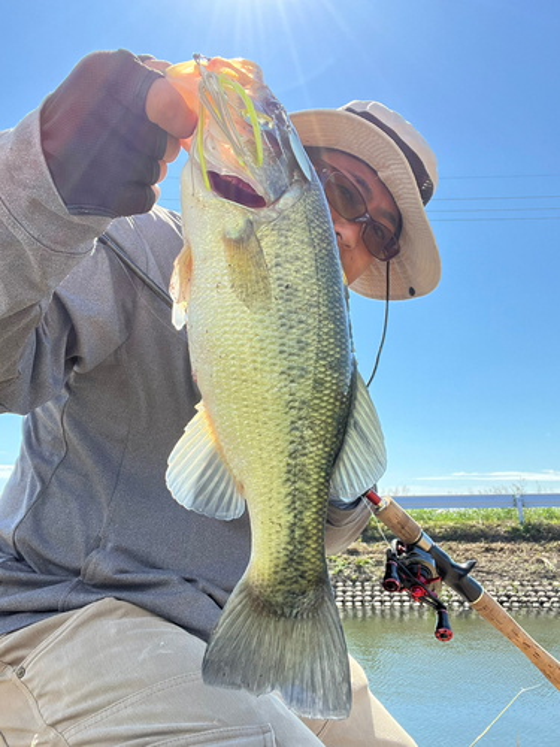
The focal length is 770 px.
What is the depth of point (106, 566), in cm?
60.2
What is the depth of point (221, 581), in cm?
64.3
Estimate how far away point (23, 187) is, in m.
0.513
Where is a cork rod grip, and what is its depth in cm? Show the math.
Location: (397, 522)
Endpoints: (383, 499), (417, 541)
Size in pixels = √((417 - 383)² + (541 - 499)²) = 54 px
Physical size ≈ 6.3 cm
Depth = focal length · physical size / size in pixels = 770 · 6.3 / 54 = 89.8 cm
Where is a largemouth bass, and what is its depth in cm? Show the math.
Location: (266, 386)
Endpoints: (239, 63), (302, 713)
Size in pixels = √((302 - 239)² + (713 - 63)²) = 653 px
Physical size ≈ 43.9 cm
Depth = focal length · physical size / size in pixels = 770 · 43.9 / 653 = 51.8 cm
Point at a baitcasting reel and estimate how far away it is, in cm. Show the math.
Location: (417, 581)
Endpoints: (392, 543), (451, 637)
Size in pixels = √((451 - 392)² + (637 - 543)²) = 111 px
Physical size ≈ 12.5 cm
Depth = focal length · physical size / size in pixels = 770 · 12.5 / 111 = 86.7 cm
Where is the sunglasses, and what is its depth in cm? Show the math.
Location: (357, 212)
Endpoints: (317, 163), (393, 257)
Size in pixels = √((393 - 317)² + (257 - 163)²) = 121 px
Physical size ≈ 13.0 cm
Depth = focal length · physical size / size in pixels = 770 · 13.0 / 121 = 82.7 cm
